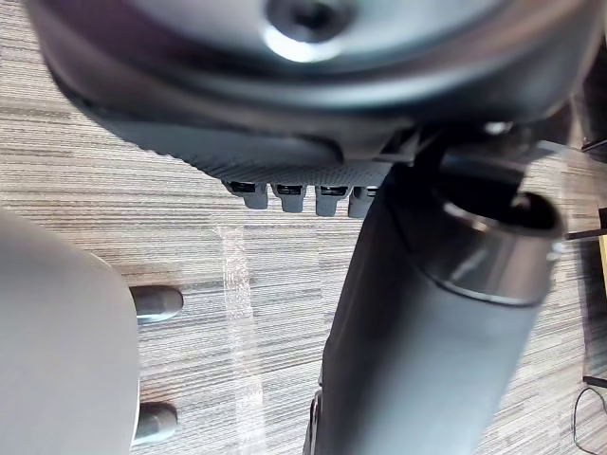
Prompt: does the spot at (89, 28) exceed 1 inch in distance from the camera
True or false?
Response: True.

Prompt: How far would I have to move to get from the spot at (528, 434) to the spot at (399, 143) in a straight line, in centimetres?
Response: 126.4 centimetres.

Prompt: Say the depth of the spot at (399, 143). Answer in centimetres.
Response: 4.6 centimetres.

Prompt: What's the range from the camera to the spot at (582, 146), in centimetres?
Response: 119.7 centimetres.

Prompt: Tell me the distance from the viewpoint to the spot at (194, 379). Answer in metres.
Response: 0.518 metres.

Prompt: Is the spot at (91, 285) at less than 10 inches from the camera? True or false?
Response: True.

